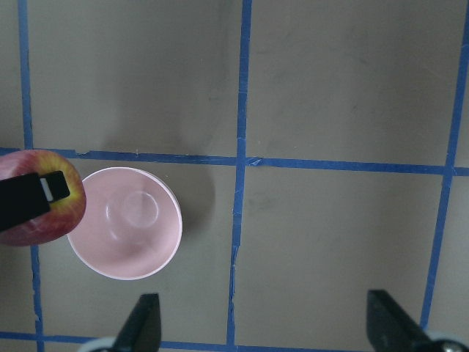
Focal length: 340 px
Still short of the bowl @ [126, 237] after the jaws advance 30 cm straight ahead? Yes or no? No.
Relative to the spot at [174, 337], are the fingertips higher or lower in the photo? The fingertips are higher in the photo.
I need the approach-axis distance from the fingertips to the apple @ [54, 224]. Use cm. Still 9.7 cm.
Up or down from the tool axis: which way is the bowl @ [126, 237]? Move the gripper down.
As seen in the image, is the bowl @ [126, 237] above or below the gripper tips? In the image, the bowl @ [126, 237] is above the gripper tips.
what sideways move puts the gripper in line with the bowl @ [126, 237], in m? Around 0.145 m left.
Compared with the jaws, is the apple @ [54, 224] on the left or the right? That's left.
